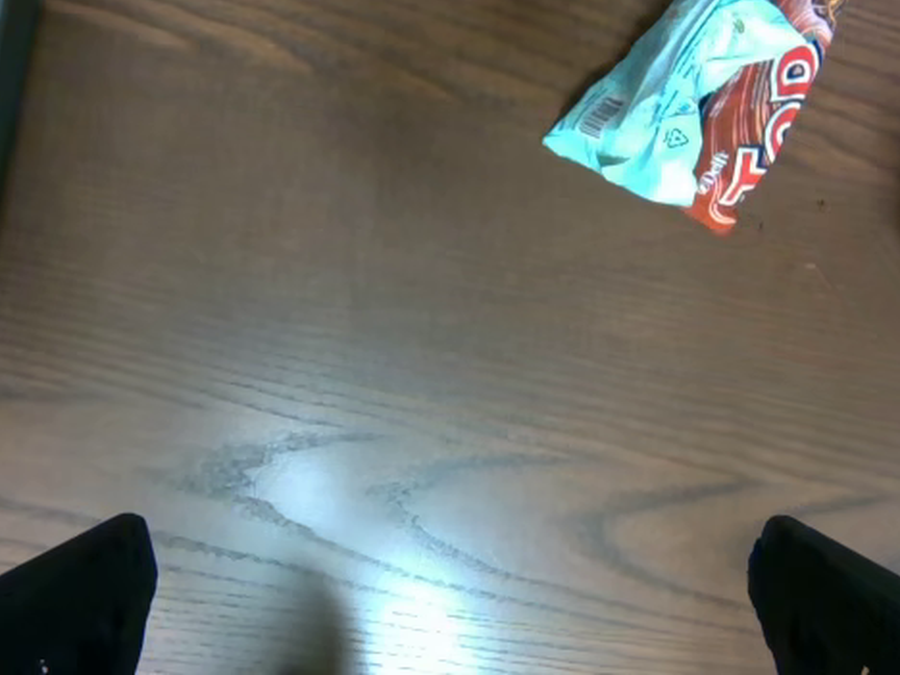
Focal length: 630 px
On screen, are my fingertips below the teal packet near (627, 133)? Yes.
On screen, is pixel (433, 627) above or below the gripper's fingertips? In the picture, pixel (433, 627) is below the gripper's fingertips.
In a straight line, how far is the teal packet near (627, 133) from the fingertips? Close to 25.0 centimeters.
